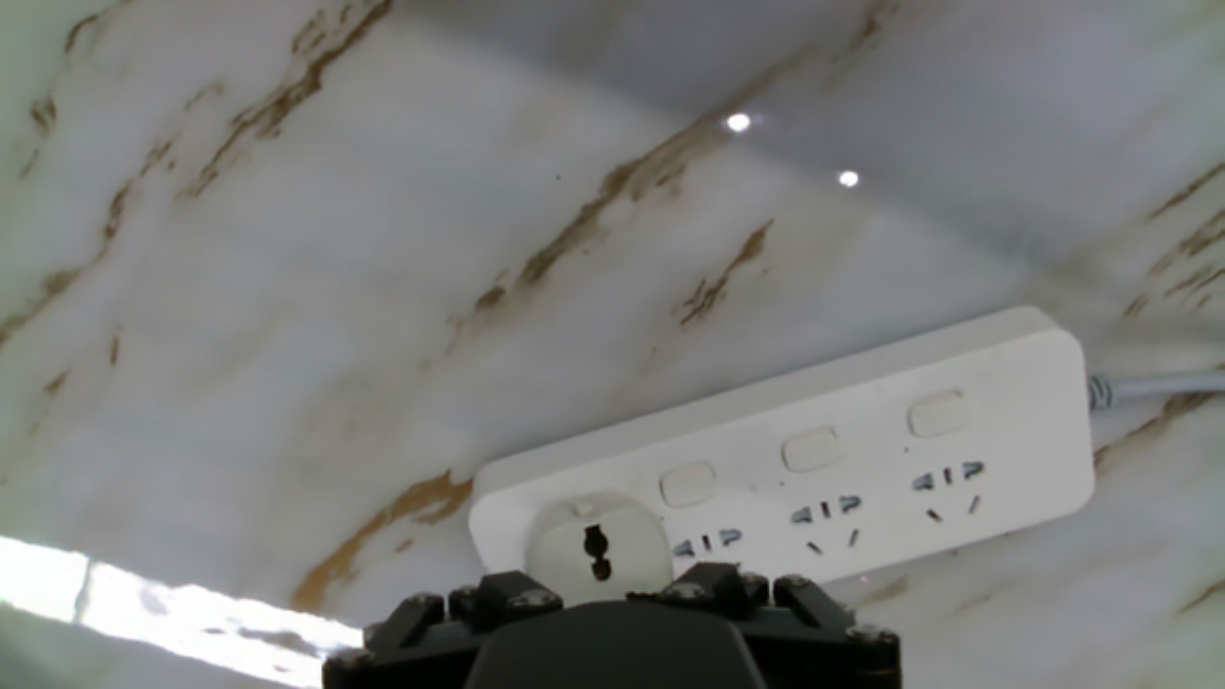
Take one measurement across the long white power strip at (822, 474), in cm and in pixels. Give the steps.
Real span ≈ 20.7 cm
Endpoints: (493, 570), (1087, 398)
Apparent span = √((1087 - 493)² + (570 - 398)²) = 618 px
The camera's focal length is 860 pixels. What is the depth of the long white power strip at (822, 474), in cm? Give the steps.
Distance from the camera = focal length × real span / apparent span = 860 × 20.7 / 618 = 28.8 cm
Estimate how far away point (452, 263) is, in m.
0.285
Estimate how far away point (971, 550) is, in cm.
34.3
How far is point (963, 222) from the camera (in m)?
0.290
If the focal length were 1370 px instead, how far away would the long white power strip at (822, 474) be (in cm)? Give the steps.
Distance from the camera = focal length × real span / apparent span = 1370 × 20.7 / 618 = 45.9 cm
